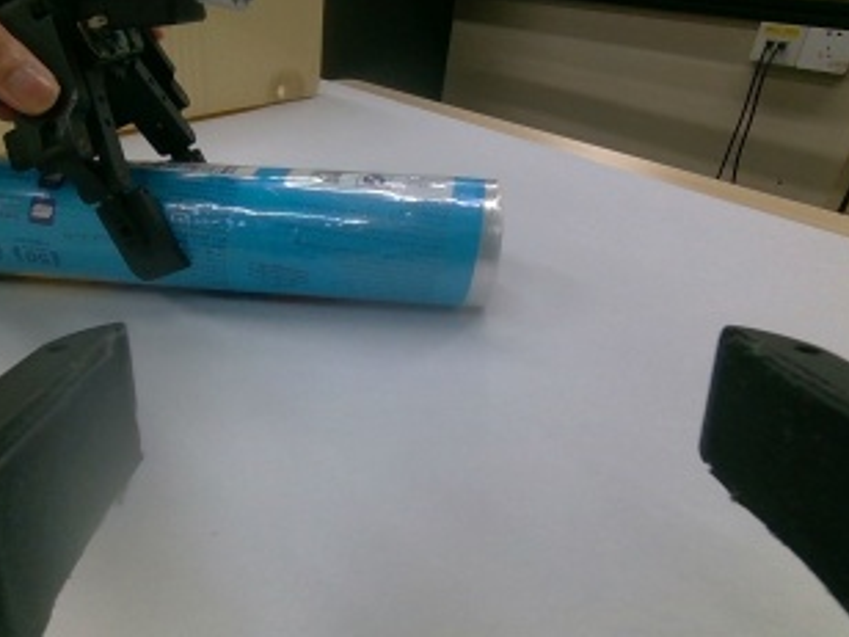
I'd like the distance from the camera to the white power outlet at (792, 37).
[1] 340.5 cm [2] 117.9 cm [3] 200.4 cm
2
